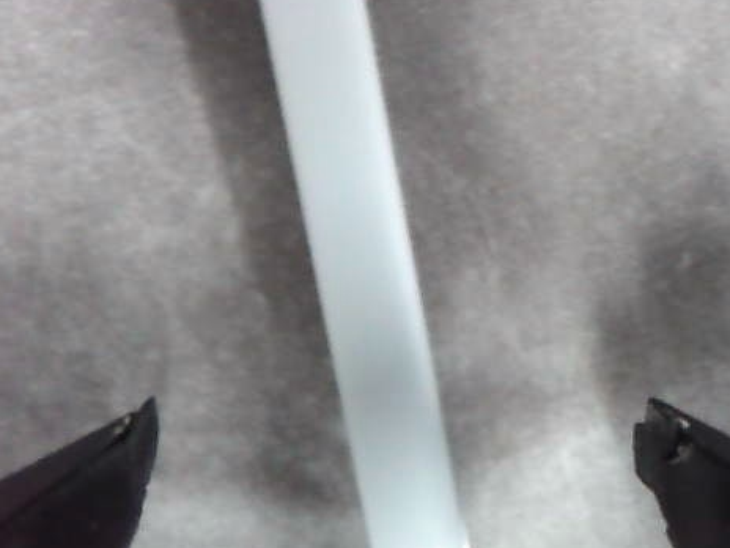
Depth to the spot at (x=505, y=118), please. [mm]
=> 152 mm
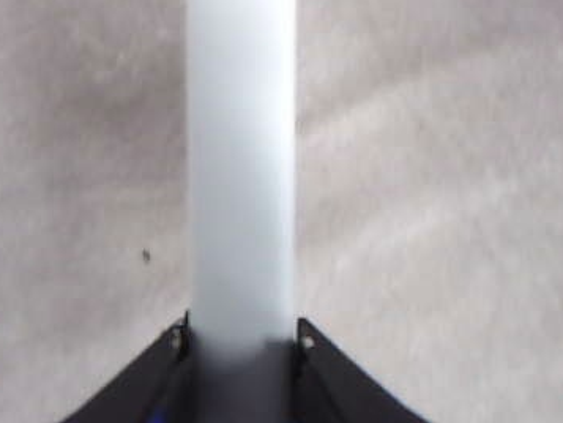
Depth to the spot at (x=484, y=7), please. [mm]
=> 348 mm
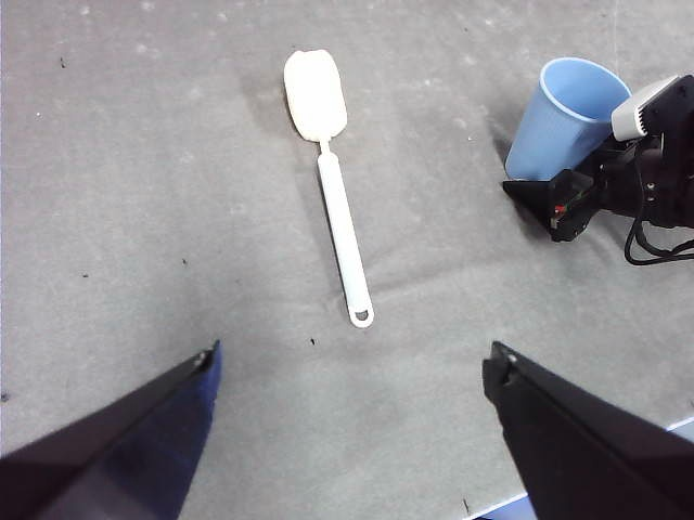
Depth to the spot at (x=120, y=102), please. [mm]
=> 469 mm
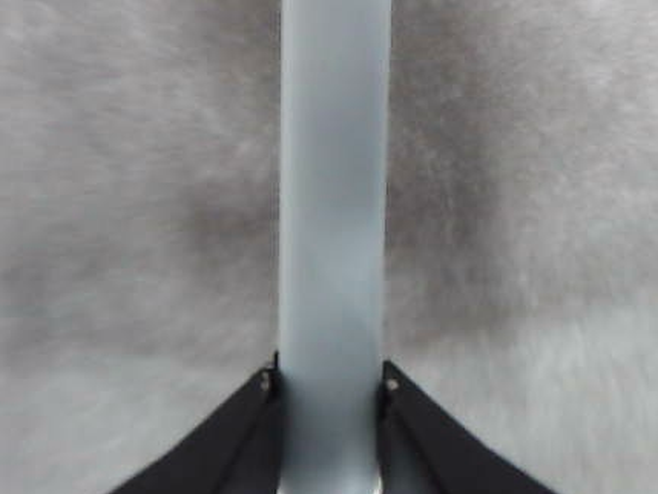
Depth to the spot at (x=625, y=5), please. [mm]
=> 204 mm
